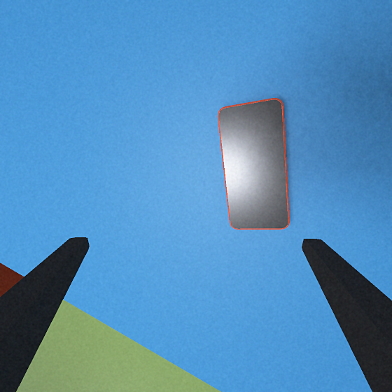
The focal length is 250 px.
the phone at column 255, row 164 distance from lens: 291 mm
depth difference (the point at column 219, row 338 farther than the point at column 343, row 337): 64 mm
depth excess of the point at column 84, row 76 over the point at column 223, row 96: 50 mm
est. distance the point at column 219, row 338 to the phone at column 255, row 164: 274 mm
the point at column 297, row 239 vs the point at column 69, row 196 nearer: The point at column 297, row 239
